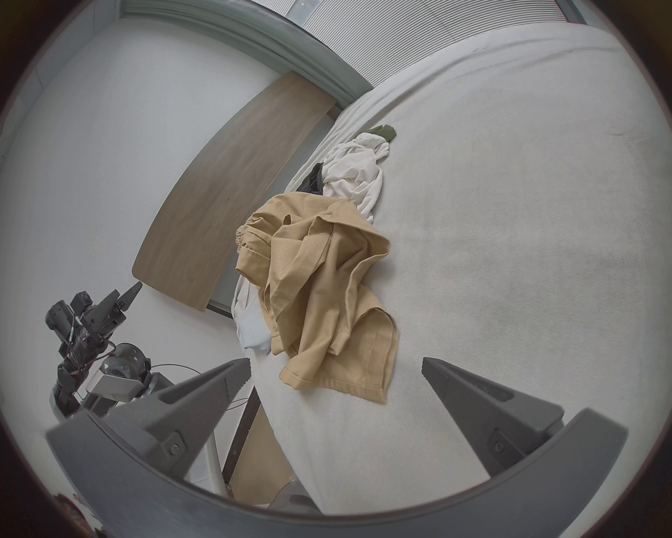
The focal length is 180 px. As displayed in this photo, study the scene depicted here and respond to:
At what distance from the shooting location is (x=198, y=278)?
68.2cm

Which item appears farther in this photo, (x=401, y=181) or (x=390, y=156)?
(x=390, y=156)

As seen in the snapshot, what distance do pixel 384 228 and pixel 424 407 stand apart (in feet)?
0.652

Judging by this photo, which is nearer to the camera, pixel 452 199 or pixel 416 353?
pixel 416 353

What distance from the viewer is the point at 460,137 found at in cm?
18.1

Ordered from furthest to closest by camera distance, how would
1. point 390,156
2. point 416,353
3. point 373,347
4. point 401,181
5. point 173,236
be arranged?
point 173,236 → point 390,156 → point 401,181 → point 373,347 → point 416,353

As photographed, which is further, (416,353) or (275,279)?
(275,279)

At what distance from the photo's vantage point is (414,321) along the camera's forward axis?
146 mm

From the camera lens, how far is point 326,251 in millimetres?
176

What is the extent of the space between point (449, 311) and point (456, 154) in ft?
0.643

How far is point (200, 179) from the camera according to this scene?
0.654 m

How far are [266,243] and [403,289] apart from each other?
0.779 feet

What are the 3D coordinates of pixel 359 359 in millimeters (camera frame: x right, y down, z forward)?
(23, 85, 160)

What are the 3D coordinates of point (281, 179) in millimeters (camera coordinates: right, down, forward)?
(-291, -488, 898)

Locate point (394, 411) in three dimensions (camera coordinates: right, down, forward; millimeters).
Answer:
(48, 113, 118)

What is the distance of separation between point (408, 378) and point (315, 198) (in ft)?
0.973

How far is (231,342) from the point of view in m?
0.843

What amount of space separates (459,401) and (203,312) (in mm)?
1013

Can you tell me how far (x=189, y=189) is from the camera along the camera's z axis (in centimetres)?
63.4

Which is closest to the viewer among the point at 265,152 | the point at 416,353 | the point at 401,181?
the point at 416,353

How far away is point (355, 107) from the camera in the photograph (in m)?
0.789

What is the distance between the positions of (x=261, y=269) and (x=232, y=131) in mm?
892

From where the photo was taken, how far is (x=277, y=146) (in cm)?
82.0
